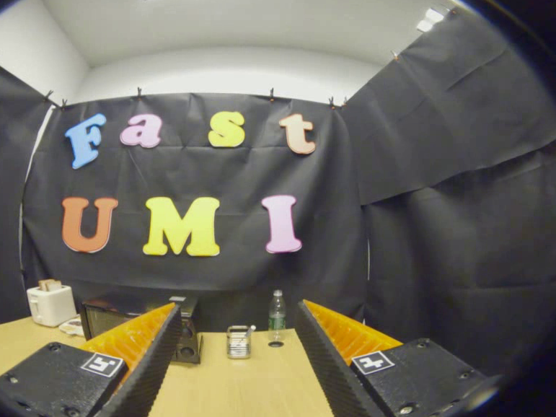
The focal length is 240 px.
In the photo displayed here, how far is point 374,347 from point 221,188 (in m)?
1.105

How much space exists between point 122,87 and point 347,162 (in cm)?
197.5

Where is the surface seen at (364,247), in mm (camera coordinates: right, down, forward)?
(461, 221, 1146)

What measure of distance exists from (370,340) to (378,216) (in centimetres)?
108.7

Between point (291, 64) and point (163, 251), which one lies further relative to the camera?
point (291, 64)

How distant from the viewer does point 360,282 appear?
1095mm

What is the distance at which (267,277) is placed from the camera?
1024 mm

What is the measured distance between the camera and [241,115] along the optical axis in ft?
4.161

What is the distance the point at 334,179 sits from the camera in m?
1.254

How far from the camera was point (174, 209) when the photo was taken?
1.021 meters

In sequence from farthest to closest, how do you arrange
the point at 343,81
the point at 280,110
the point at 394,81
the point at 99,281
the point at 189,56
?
the point at 343,81
the point at 189,56
the point at 280,110
the point at 394,81
the point at 99,281

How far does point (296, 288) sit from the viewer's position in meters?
1.044

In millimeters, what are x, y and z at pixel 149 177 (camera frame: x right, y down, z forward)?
(-629, -184, 1015)

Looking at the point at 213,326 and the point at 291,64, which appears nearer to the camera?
the point at 213,326

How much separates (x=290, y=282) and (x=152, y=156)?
100.0cm

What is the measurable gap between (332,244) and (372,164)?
0.514 metres

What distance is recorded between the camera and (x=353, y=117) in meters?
1.308

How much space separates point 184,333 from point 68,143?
1.308 meters

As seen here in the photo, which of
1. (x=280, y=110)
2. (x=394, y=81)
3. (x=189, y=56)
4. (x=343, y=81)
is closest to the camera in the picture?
(x=394, y=81)

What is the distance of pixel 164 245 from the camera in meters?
0.950

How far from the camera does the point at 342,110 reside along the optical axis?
4.661 ft

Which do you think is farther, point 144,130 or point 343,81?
point 343,81

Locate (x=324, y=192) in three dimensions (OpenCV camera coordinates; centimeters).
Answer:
(25.4, -9.8, 122.7)
